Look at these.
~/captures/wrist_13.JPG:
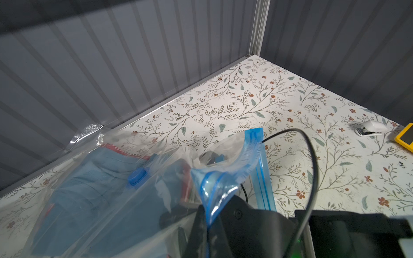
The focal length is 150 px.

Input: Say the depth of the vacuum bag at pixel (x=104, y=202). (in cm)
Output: The z-distance from the camera to the vacuum bag at pixel (x=104, y=202) is 30.4 centimetres.
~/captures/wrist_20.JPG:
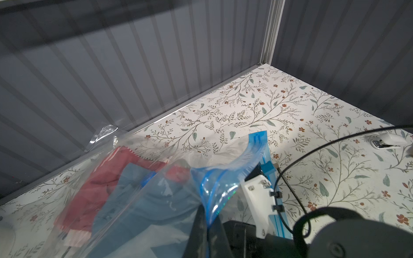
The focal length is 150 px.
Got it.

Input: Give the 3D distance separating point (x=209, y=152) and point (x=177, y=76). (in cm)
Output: A string stretched from point (x=209, y=152) to point (x=177, y=76) would measure 27.5 centimetres.
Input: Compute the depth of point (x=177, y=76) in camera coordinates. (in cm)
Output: The camera sees point (x=177, y=76) at a depth of 51.5 centimetres.
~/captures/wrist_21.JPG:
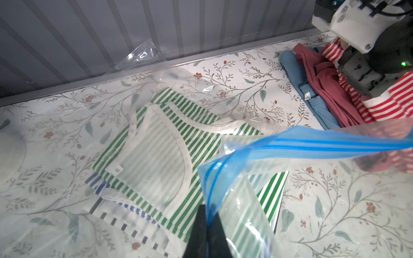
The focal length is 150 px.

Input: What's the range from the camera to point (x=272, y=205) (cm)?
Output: Point (x=272, y=205) is at a depth of 22.1 centimetres.
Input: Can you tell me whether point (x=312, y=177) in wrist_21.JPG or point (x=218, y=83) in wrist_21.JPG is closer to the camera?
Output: From the camera's viewpoint, the closer of point (x=312, y=177) in wrist_21.JPG and point (x=218, y=83) in wrist_21.JPG is point (x=312, y=177) in wrist_21.JPG.
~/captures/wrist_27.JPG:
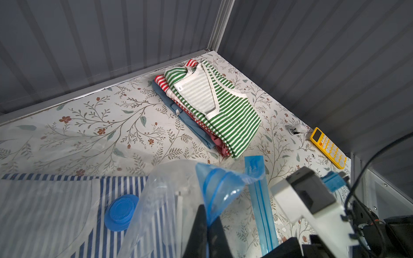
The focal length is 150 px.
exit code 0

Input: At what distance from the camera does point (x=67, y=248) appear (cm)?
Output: The camera is separated from point (x=67, y=248) by 21.6 centimetres.
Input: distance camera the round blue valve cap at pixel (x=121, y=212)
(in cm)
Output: The round blue valve cap at pixel (x=121, y=212) lies at roughly 24.4 centimetres from the camera.
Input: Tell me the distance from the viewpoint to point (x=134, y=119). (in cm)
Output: From the lens, point (x=134, y=119) is about 36.9 centimetres away.
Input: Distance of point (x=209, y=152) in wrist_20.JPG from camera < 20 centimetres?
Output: No.
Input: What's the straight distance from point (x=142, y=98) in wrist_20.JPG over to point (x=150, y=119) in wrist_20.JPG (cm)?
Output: The Euclidean distance from point (x=142, y=98) in wrist_20.JPG to point (x=150, y=119) in wrist_20.JPG measures 8.7 centimetres.
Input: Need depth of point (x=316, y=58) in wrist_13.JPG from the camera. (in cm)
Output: In camera coordinates, point (x=316, y=58) in wrist_13.JPG has a depth of 53.1 centimetres.
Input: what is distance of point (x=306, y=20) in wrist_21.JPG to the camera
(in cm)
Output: The camera sees point (x=306, y=20) in wrist_21.JPG at a depth of 43.1 centimetres.
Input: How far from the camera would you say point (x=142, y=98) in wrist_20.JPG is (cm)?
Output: Point (x=142, y=98) in wrist_20.JPG lies at roughly 48.9 centimetres from the camera.
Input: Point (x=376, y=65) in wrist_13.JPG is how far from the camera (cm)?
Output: Relative to the camera, point (x=376, y=65) in wrist_13.JPG sits at a depth of 42.1 centimetres.
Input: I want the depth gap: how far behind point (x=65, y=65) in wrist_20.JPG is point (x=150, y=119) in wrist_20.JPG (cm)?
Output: Along the optical axis, point (x=150, y=119) in wrist_20.JPG lies beyond point (x=65, y=65) in wrist_20.JPG by 21.4 centimetres.
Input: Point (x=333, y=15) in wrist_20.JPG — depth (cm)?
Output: Point (x=333, y=15) in wrist_20.JPG is at a depth of 45.5 centimetres.
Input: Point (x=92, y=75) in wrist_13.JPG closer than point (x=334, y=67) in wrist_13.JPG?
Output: Yes.
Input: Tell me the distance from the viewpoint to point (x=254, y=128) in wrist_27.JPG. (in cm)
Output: The z-distance from the camera to point (x=254, y=128) in wrist_27.JPG is 43.7 centimetres.
